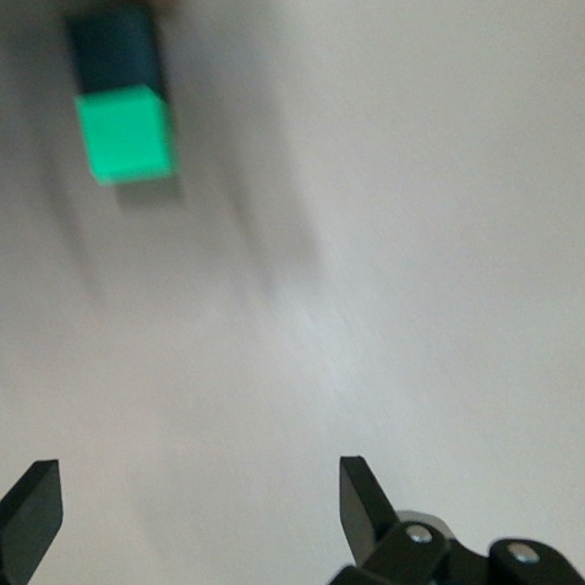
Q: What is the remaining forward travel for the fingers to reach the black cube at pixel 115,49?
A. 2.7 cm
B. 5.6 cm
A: B.
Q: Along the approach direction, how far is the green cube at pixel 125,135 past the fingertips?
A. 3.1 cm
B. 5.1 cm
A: B.
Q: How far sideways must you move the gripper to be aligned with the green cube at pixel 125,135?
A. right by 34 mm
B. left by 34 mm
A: B.
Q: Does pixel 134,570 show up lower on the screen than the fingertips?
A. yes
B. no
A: A.
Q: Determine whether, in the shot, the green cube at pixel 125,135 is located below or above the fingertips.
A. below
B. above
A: B.
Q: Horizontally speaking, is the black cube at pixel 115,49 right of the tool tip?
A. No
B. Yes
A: A.
